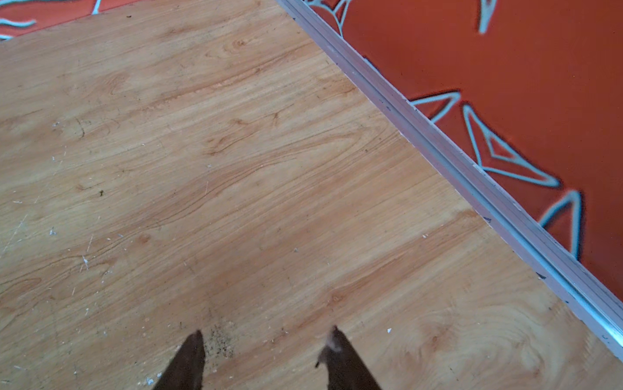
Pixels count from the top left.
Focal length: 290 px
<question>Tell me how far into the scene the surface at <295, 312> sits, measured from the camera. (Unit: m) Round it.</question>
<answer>About 0.22 m from the camera.</answer>
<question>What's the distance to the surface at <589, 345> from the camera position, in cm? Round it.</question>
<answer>Somewhere near 24 cm.</answer>
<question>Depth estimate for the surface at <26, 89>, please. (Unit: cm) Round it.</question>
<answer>28 cm from the camera.</answer>
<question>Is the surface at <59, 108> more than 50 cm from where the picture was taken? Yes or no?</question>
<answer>No.</answer>
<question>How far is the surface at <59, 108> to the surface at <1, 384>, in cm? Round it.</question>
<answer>Somewhere around 24 cm.</answer>
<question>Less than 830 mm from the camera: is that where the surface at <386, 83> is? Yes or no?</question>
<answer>Yes.</answer>
